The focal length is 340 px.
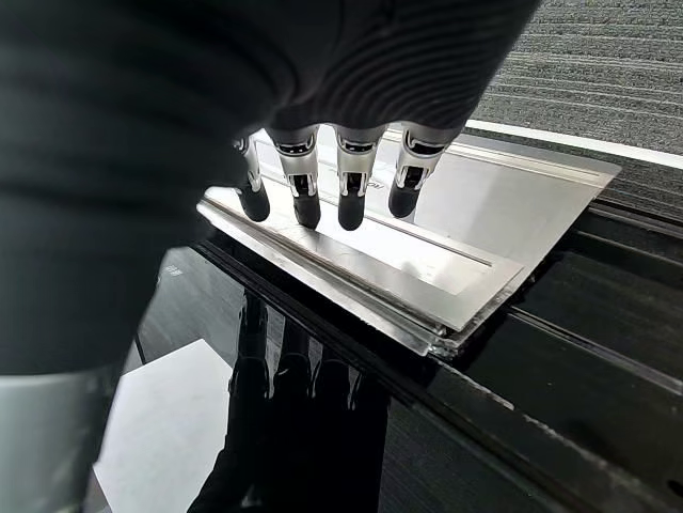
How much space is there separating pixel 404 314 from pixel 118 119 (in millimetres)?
110

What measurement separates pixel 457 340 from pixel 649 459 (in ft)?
0.196

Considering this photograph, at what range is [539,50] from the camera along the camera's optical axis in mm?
596

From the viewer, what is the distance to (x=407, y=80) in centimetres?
7.7

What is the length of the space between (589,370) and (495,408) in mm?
48

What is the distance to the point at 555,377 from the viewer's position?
0.117 metres

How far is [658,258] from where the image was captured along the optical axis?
178mm

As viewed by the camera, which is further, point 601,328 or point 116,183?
point 601,328

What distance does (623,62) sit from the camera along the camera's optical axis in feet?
1.714

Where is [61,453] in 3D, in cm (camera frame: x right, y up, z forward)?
(-4.7, -3.2, 6.0)

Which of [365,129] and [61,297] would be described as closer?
[61,297]

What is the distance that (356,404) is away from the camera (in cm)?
10.6

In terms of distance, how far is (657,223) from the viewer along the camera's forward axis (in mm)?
204

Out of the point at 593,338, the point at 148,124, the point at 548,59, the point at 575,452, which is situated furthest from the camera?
the point at 548,59

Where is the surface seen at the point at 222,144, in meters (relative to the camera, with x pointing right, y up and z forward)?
(-0.015, 0.020, 0.052)

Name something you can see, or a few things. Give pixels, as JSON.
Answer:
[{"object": "glossy black dishwasher door", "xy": [320, 426]}, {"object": "bright steel strip", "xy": [448, 267]}]

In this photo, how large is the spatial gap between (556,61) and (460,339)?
27.70 inches

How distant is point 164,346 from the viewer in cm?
19.9
